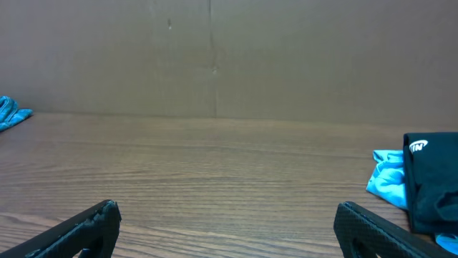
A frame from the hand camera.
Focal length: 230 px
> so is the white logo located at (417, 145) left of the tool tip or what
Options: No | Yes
No
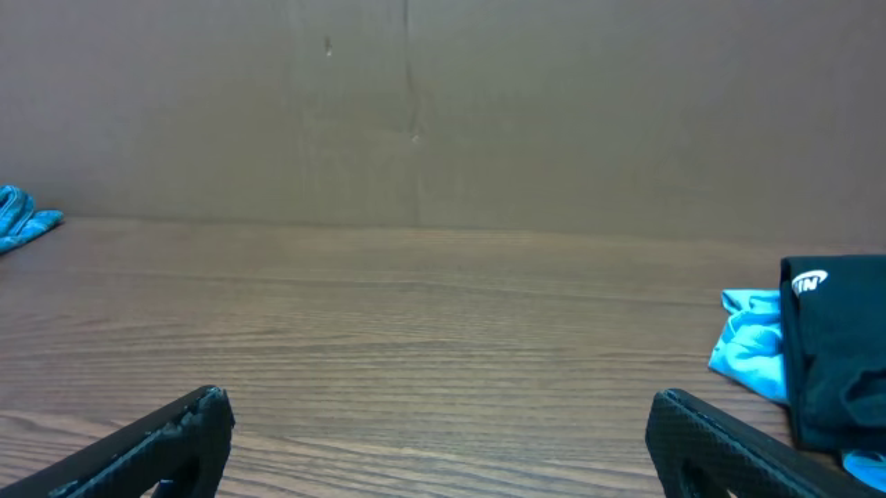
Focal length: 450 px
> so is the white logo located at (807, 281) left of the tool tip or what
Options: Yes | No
No
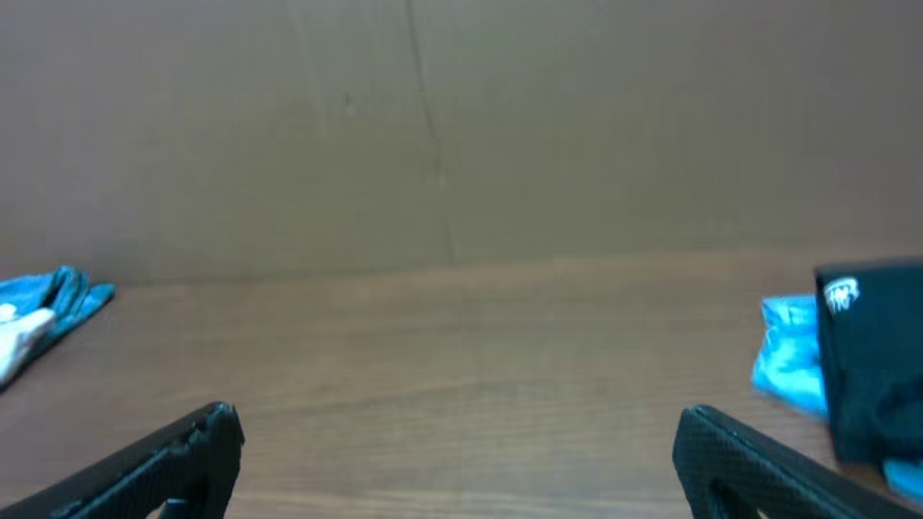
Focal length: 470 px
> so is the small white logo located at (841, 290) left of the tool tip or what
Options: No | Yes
No
